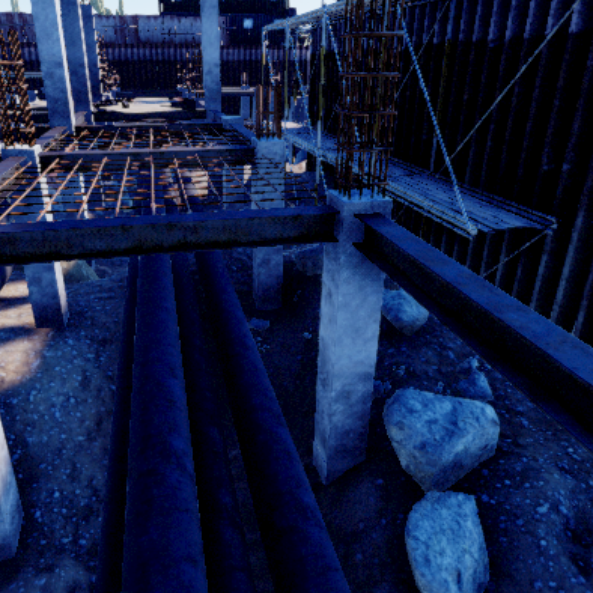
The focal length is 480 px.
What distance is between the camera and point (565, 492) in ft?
20.5

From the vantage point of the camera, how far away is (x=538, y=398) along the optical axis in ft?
10.8

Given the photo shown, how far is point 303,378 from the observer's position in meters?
10.1

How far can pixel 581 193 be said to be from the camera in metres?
8.08

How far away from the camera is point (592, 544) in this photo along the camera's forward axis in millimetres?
5864

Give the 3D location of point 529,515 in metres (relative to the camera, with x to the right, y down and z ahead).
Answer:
(2.69, 2.52, 6.09)

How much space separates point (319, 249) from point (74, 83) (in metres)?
12.3

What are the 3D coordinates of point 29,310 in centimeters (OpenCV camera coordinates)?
(-652, 32, 1129)

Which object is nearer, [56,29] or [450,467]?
[450,467]

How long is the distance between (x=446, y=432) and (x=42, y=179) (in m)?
8.61

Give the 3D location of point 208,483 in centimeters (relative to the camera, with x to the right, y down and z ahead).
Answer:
(-99, 205, 545)

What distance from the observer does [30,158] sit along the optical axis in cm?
879

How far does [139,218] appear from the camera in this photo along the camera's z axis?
5.33 m

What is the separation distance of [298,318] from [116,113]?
12377 millimetres

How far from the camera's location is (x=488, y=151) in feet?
32.2

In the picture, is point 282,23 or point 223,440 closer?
point 223,440

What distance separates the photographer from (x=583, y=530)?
604 centimetres

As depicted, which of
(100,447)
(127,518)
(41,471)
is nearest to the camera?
(127,518)

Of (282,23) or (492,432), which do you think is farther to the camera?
(282,23)

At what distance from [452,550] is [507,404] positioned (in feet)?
10.6

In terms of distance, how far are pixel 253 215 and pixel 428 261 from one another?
6.93 ft

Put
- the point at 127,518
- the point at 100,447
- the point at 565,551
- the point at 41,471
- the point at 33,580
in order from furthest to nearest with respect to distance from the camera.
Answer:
the point at 100,447, the point at 41,471, the point at 33,580, the point at 565,551, the point at 127,518

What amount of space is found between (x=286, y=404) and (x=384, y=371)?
213 cm
